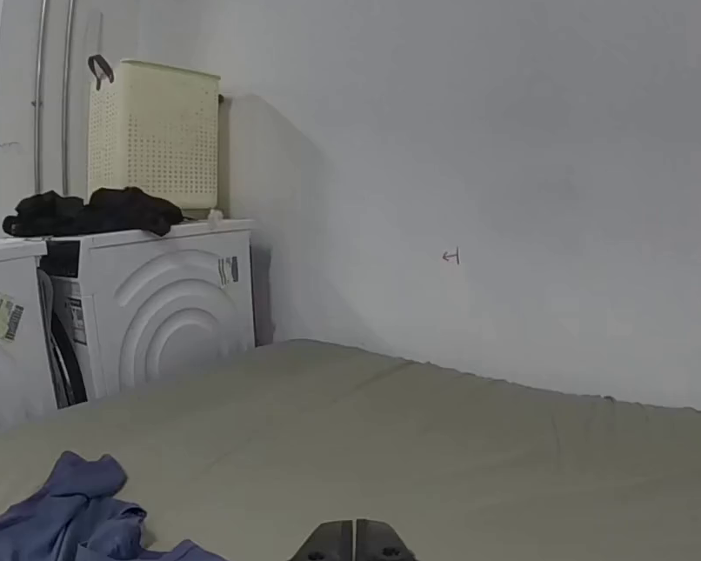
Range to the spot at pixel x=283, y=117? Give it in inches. 59.1 in
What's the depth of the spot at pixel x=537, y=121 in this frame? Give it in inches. 41.7 in
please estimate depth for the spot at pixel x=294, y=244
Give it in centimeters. 153.3 cm
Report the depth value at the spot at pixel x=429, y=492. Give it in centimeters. 61.9 cm
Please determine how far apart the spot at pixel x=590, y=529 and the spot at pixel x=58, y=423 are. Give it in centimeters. 90.2 cm
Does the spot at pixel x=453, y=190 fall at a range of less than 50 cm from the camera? no
